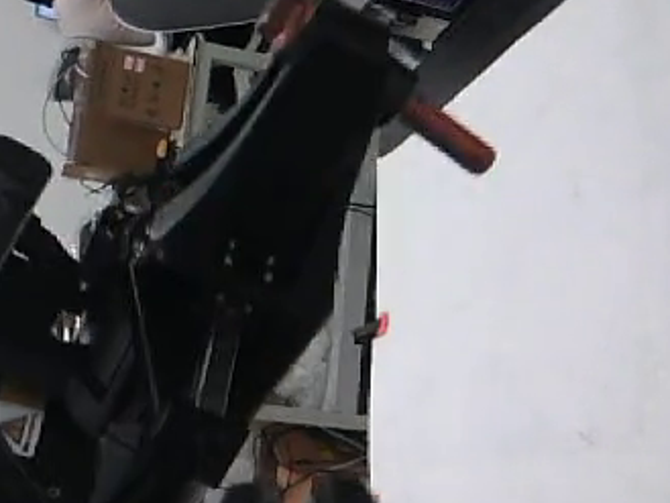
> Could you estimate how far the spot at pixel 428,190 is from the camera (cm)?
81.0 centimeters
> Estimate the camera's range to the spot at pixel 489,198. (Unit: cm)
70.5 centimeters
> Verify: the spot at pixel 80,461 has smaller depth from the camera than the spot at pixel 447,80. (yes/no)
yes
